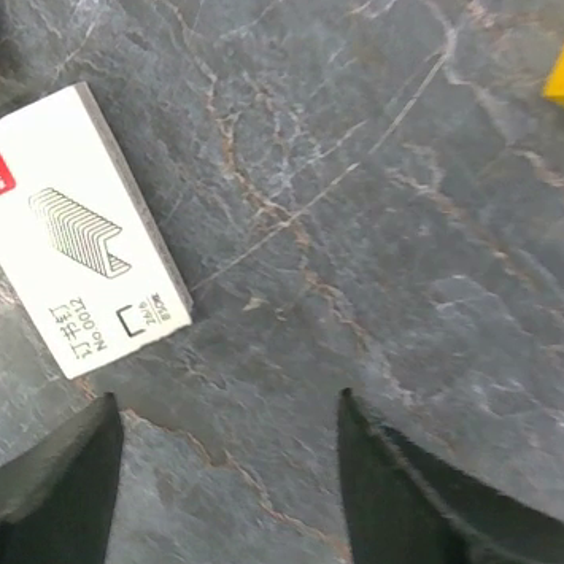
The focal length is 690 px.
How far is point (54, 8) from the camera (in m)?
0.140
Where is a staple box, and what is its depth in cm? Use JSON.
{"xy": [64, 227], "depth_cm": 13.8}
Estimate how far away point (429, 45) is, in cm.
15.1
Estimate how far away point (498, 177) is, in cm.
16.3
